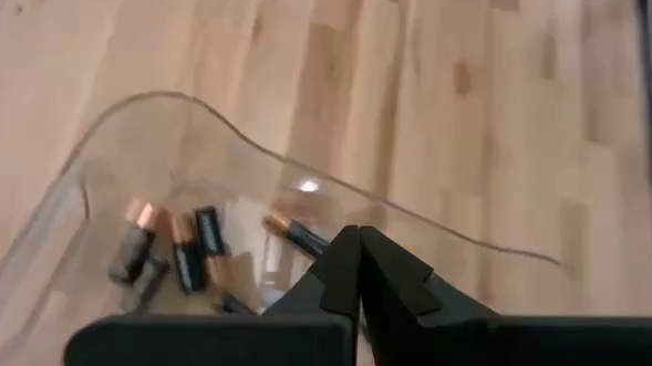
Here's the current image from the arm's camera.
Query: Tell me the distance from the viewpoint to the spot at x=9, y=359. Measure in centimetres.
Result: 19.7
Query: Would the spot at x=619, y=238 be farther from the viewpoint than the spot at x=241, y=254? Reply YES or NO.
Result: YES.
Query: Can you estimate how far the spot at x=280, y=24 is from the spot at x=224, y=56 (centimetres)?
Result: 5.6
Query: which one is more distant the spot at x=83, y=226 or the spot at x=322, y=226
Result: spot at x=322, y=226
Query: What's the distance between the spot at x=9, y=359 and the spot at x=83, y=226 (centimetres)?
Result: 7.8
Query: The spot at x=224, y=56 is how far from the camera (centimetres)?
Result: 27.0
Query: what depth is the spot at x=280, y=24 at
Measure in centimetres.
Result: 29.0
